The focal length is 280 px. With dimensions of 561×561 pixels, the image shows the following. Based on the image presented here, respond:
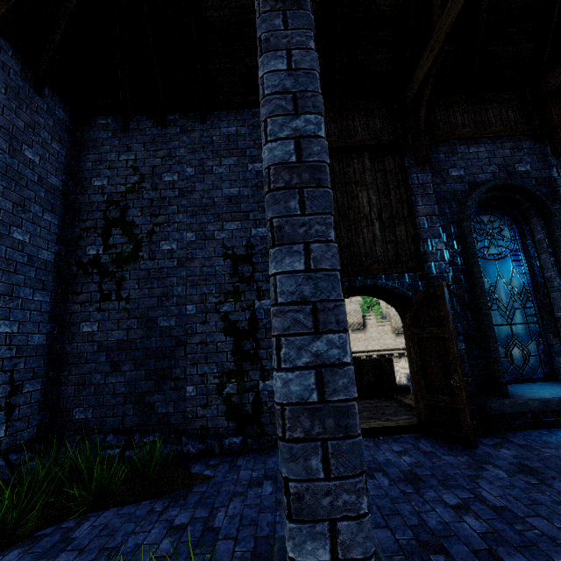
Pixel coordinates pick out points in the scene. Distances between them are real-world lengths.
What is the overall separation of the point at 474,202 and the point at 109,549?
24.6 ft

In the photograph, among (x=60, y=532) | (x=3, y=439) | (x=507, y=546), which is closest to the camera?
(x=507, y=546)

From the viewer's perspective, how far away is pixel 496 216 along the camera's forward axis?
20.5ft

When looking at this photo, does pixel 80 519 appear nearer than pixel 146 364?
Yes

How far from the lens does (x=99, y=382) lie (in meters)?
5.21

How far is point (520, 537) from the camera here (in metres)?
2.50

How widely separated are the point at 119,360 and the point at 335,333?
5041 mm

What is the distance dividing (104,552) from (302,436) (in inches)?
107

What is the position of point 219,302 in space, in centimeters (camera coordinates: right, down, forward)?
(-119, 44, 549)

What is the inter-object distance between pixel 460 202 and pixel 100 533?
770cm

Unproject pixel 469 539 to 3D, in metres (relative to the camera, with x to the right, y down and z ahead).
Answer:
(1.70, 2.33, 2.52)

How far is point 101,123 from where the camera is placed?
20.9 ft

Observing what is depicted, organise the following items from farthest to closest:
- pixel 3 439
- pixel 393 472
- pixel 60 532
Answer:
pixel 3 439
pixel 393 472
pixel 60 532

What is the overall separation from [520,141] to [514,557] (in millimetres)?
7383

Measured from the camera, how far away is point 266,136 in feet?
6.76

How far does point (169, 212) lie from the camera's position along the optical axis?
5.90 meters

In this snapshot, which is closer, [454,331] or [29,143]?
[454,331]

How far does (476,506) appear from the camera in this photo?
2.98m

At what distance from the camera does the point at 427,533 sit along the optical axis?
8.64 feet

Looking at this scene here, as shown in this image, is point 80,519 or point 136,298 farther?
point 136,298

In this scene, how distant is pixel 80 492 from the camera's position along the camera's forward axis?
11.5ft

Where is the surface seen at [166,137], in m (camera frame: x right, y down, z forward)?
(-2.54, -3.21, 6.27)

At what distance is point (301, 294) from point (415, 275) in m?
4.69
